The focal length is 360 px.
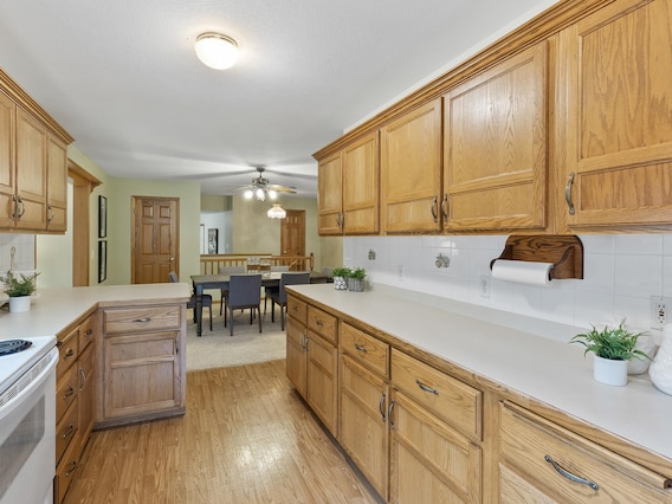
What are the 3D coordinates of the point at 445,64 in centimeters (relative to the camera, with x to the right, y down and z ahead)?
(67, -115, 219)

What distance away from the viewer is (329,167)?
3.15 metres

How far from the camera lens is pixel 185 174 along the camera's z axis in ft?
18.8

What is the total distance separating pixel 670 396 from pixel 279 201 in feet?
27.9

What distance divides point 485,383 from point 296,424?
1.90 meters

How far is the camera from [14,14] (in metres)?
1.68

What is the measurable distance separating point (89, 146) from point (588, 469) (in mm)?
4976

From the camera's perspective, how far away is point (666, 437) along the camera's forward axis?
0.80 m

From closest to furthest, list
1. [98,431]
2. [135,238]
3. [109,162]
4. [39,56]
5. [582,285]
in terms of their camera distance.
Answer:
[582,285], [39,56], [98,431], [109,162], [135,238]

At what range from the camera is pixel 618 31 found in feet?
3.60

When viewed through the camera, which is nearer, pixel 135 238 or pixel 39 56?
pixel 39 56

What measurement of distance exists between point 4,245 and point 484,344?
3.30 m

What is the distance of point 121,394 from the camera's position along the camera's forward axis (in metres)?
2.54

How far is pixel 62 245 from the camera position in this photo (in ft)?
14.3

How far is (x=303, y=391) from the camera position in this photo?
2809mm

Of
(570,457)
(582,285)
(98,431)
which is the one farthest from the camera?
(98,431)

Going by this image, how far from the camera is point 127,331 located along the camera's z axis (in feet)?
8.31

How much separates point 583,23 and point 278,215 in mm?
5849

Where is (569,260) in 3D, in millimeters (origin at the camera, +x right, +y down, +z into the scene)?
(981, 37, 1506)

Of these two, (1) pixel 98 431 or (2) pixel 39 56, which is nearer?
(2) pixel 39 56

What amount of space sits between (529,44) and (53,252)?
16.5ft

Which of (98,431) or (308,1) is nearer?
(308,1)

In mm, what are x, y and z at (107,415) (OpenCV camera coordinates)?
(-1605, 1147, 2509)
